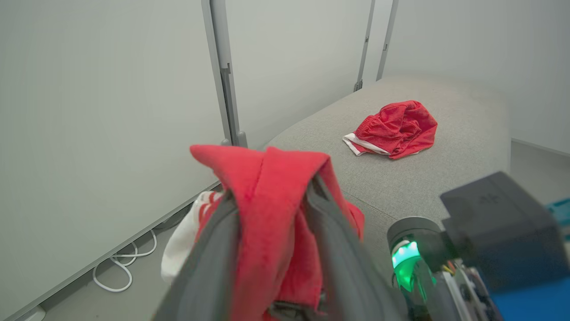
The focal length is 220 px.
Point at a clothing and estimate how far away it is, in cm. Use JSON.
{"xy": [394, 133], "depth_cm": 46.0}
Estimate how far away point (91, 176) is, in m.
0.518
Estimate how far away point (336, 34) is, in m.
1.103
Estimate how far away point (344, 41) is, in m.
1.190
